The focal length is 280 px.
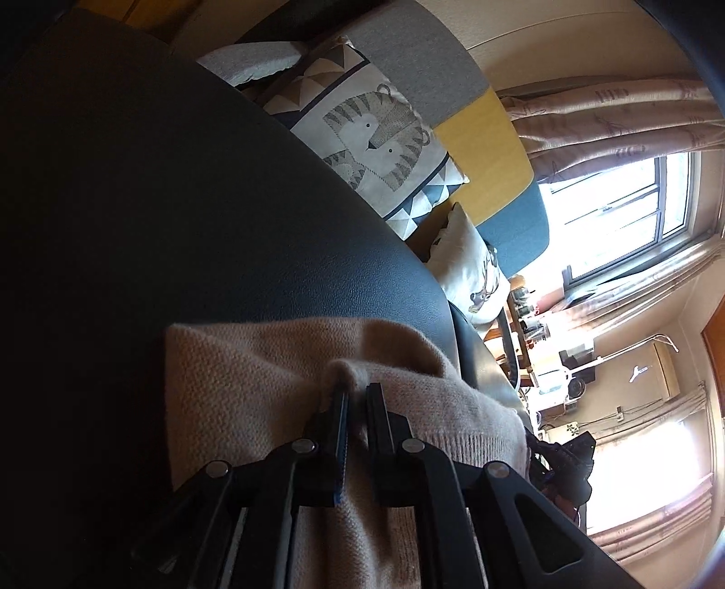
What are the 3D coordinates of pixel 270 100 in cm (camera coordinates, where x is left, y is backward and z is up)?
(18.8, -44.5, 46.6)

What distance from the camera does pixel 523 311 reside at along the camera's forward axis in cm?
138.8

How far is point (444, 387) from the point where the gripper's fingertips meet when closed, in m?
0.058

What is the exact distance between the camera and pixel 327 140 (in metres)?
0.497

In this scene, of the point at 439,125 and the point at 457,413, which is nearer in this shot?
the point at 457,413

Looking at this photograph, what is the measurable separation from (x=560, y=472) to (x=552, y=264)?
1534 millimetres

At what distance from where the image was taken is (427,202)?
2.158 feet

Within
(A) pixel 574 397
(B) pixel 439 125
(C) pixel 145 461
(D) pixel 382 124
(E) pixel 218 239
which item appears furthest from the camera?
(A) pixel 574 397

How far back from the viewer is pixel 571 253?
4.445 ft

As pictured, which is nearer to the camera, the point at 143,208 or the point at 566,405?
the point at 143,208

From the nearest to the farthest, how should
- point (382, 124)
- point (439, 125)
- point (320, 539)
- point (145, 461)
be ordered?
1. point (145, 461)
2. point (320, 539)
3. point (382, 124)
4. point (439, 125)

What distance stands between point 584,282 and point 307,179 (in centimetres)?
210.1

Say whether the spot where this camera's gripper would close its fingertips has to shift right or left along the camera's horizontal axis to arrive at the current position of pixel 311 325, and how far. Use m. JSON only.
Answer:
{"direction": "left", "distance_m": 0.022}

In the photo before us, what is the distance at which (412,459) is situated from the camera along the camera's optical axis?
2.83 inches

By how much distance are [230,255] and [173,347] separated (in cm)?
5.7

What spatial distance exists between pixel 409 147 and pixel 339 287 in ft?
1.784

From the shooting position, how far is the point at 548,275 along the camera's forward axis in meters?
1.449

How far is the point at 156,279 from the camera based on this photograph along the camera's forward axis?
0.088 metres

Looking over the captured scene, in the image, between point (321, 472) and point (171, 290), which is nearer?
point (321, 472)

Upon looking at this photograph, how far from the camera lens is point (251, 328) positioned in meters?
0.115

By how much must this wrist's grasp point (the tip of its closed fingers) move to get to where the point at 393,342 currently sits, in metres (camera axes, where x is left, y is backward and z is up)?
(-0.022, -0.035, 0.019)

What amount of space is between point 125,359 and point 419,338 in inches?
6.08

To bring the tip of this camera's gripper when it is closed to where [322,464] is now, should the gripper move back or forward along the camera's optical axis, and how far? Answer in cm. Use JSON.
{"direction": "back", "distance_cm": 5.7}

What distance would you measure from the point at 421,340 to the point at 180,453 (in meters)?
0.143

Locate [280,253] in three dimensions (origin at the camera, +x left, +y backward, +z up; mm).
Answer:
(43, -150, 35)

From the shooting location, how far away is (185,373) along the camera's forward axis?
0.079 m

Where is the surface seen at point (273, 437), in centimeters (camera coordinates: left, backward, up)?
(3.1, -9.3, -4.5)
